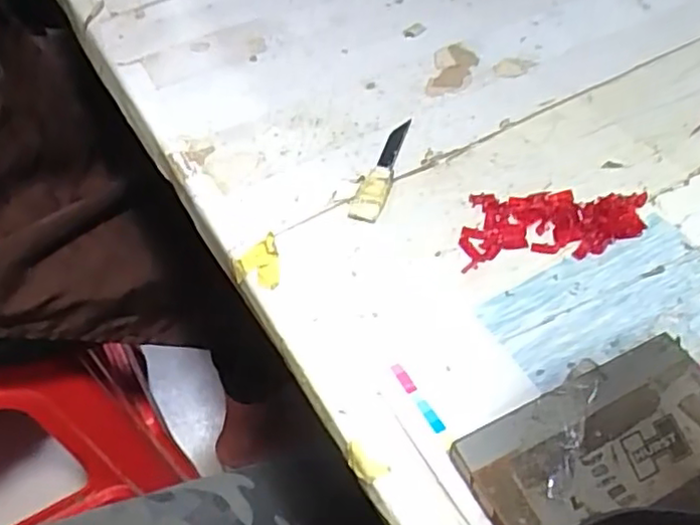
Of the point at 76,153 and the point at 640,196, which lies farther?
the point at 76,153

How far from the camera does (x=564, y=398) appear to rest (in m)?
0.24

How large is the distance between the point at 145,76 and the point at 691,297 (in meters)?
0.33

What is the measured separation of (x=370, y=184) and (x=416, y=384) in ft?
0.38

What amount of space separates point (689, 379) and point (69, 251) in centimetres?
49.7

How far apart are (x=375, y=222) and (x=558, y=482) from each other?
0.15 metres

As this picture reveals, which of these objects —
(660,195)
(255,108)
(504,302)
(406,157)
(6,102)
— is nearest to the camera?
(504,302)

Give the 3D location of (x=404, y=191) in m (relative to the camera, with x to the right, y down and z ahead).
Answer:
(0.028, -0.036, 0.335)

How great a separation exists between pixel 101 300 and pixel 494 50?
38.4 centimetres

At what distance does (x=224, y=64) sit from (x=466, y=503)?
1.005ft

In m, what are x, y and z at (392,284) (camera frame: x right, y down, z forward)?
(0.019, 0.010, 0.298)

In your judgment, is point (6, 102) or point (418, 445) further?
point (6, 102)

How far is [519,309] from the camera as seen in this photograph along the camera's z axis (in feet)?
0.93

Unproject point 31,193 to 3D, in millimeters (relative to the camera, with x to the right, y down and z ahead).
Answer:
(-280, -61, 581)

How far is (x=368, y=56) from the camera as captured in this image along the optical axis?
407mm

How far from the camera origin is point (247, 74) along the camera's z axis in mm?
413

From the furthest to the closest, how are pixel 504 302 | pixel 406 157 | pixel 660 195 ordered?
pixel 406 157
pixel 660 195
pixel 504 302

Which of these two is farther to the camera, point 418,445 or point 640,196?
point 640,196

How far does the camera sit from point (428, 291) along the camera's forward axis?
0.963ft

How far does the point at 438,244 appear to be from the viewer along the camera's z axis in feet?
1.02

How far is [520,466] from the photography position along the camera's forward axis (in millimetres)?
227

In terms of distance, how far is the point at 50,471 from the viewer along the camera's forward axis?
3.351 feet

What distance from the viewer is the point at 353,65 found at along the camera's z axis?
1.323 ft
